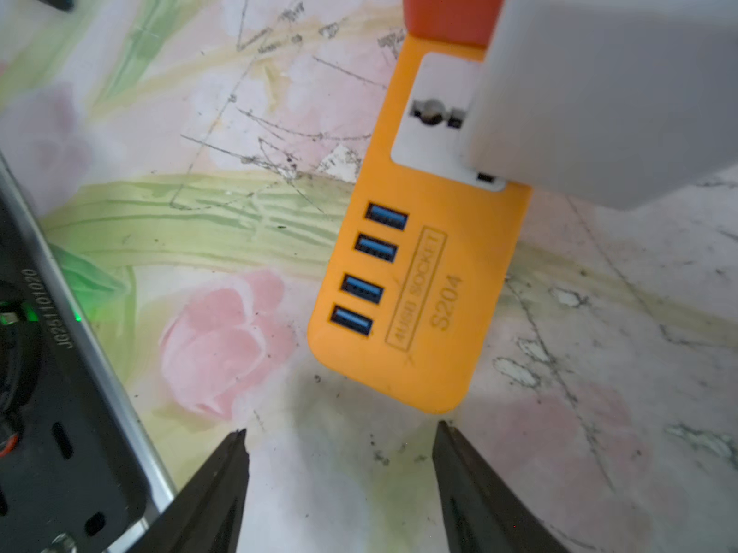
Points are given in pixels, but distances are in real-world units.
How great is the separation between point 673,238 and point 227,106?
181 mm

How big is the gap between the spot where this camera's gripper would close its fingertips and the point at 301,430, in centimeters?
3.5

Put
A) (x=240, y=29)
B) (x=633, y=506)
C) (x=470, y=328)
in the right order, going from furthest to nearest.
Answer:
(x=240, y=29) > (x=633, y=506) > (x=470, y=328)

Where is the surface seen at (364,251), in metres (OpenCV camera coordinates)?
(-0.002, -0.007, 0.095)

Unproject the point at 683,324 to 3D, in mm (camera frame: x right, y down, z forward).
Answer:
(104, 15, 115)

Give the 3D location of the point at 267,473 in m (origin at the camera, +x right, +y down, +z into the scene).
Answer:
(-0.042, 0.075, 0.123)

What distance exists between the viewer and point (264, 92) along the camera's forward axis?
0.14 meters

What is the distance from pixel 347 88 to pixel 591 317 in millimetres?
125

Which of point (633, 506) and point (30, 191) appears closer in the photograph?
point (633, 506)

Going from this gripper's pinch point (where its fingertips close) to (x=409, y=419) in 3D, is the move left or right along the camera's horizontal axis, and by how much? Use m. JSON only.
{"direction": "right", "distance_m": 0.024}

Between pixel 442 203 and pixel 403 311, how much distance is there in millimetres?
31

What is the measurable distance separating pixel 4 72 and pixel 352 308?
238mm

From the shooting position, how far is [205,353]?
12.9cm

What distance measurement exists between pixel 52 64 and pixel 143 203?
99 mm

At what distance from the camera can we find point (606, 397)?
0.12 metres

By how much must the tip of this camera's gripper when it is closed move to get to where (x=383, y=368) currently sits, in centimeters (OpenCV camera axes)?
(1.3, -2.4, -0.4)

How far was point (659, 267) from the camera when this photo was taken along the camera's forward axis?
11.6 cm

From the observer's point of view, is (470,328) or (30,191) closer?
(470,328)

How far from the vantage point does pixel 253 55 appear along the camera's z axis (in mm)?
137

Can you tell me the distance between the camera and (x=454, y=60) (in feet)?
0.31

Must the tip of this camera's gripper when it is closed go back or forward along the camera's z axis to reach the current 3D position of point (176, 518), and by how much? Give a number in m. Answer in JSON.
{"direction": "back", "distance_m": 0.034}

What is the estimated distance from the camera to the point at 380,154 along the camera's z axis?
0.10 meters

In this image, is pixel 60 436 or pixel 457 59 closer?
pixel 457 59

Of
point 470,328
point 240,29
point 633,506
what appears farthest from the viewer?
point 240,29

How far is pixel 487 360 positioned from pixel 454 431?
1.45 inches

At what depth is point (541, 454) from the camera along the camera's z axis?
115 millimetres

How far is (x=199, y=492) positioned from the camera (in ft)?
0.22
